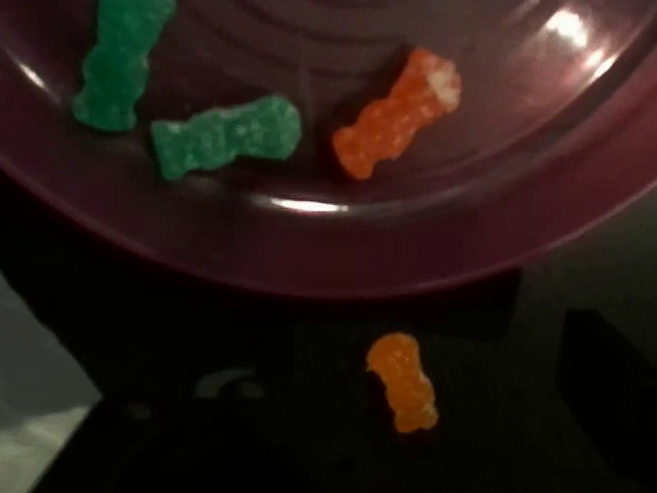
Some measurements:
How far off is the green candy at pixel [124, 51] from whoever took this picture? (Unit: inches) Roughly 5.2 inches.
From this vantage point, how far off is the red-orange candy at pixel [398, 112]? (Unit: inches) I'd say 5.6 inches.
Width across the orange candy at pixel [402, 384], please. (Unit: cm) Looks like 1.2 centimetres.
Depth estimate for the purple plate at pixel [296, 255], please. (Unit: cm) Looks like 14.6 centimetres.
